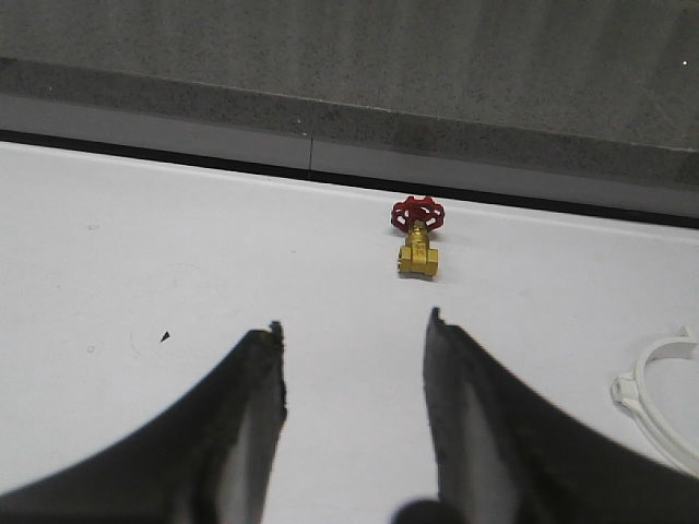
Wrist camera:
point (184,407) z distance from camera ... 8 cm.
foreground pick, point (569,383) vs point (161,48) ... Point (569,383).
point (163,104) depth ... 54 cm.
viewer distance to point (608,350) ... 45 cm.
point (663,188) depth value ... 57 cm.
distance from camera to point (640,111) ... 59 cm.
